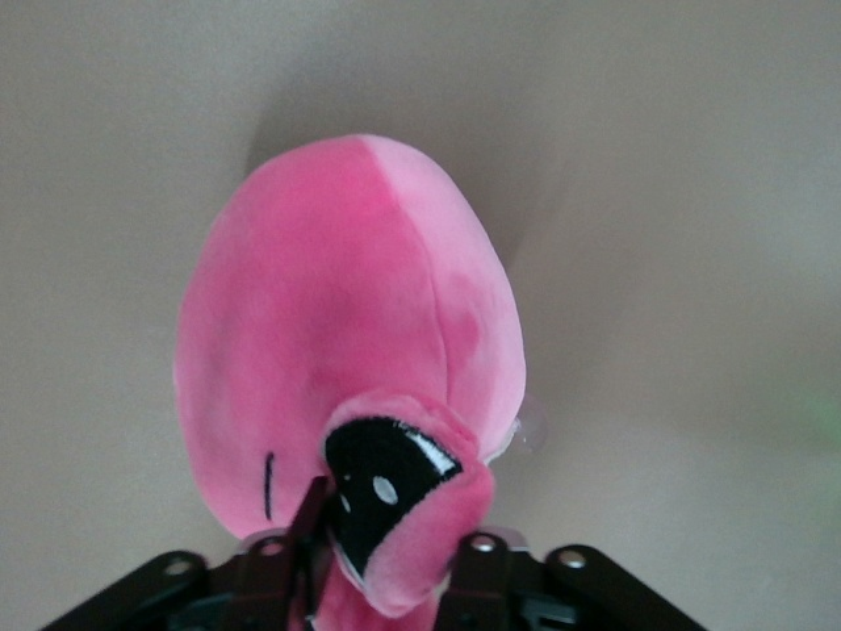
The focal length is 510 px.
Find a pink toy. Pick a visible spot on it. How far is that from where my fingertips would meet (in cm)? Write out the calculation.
Where the fingertips would meet: at (390, 502), depth ≈ 16.4 cm
Pink toy: at (348, 351), depth ≈ 16.6 cm
Ahead = object depth - fingertip depth = 16.6 - 16.4 = 0.2 cm
Right of the fingertips ≈ -1.4 cm
Down from the fingertips ≈ -4.9 cm
Distance = √(ahead² + right² + down²) = √(0.2² + (-1.4)² + (-4.9)²) = 5.1 cm
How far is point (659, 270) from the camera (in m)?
0.32
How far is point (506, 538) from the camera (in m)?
0.12
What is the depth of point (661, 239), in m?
0.31
